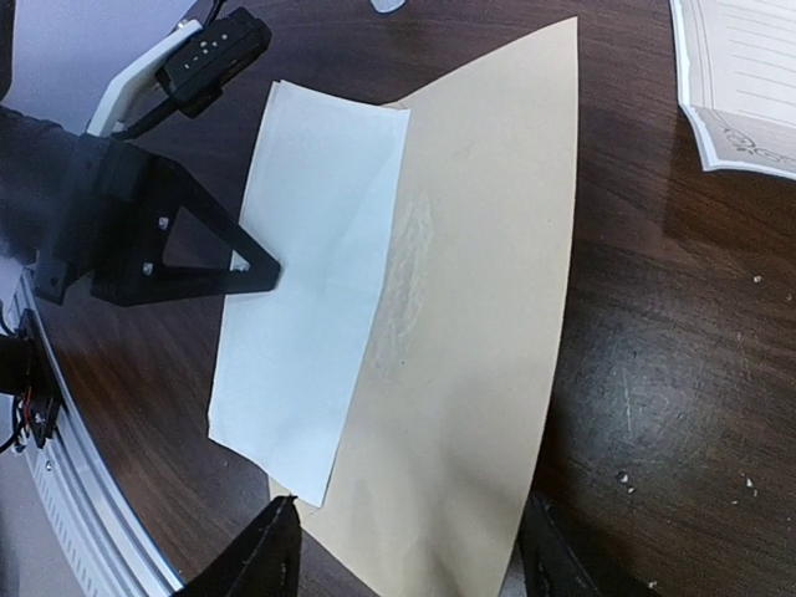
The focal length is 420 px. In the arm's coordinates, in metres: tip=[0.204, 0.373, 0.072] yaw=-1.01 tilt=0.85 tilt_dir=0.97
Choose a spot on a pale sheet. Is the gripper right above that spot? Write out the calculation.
Pale sheet: at (728, 77)
Where the gripper would land: (478, 491)
Offset right in the image ≈ 0.145 m
Offset up in the image ≈ 0.163 m
Image right, in the arm's axes = (cos(yaw), sin(yaw)) = (cos(-1.01), sin(-1.01)) = (0.532, -0.847)
Image up, in the arm's axes = (-sin(yaw), cos(yaw)) = (0.847, 0.532)
Move = offset right × image right + offset up × image up = 0.145 × (0.532, -0.847) + 0.163 × (0.847, 0.532) = (0.215, -0.036) m
Target = tip + move = (0.204, 0.373) + (0.215, -0.036) = (0.419, 0.337) m
Distance to move = √(0.215² + (-0.036)²) = 0.218 m
Lined up (within 0.02 m)? 0.218 ≥ 0.02, so no
